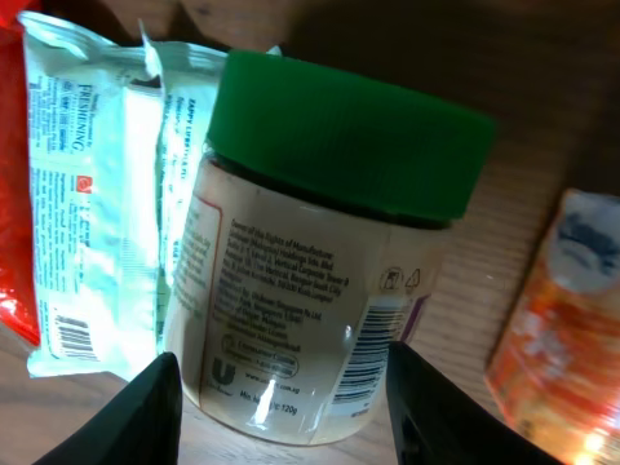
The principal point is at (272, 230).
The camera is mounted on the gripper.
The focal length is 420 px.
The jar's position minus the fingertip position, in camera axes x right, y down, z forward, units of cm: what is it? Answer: (1.3, -4.7, -1.6)
